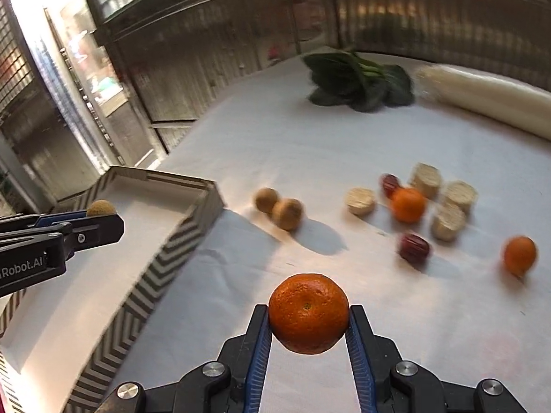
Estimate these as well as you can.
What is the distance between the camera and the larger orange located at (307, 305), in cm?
10.5 centimetres, roughly.

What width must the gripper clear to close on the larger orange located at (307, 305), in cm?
I'd estimate 3.0 centimetres.

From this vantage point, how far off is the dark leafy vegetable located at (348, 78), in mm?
I'd estimate 388 millimetres.

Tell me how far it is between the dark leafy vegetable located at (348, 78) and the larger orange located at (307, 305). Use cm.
Looks like 39.8 centimetres.

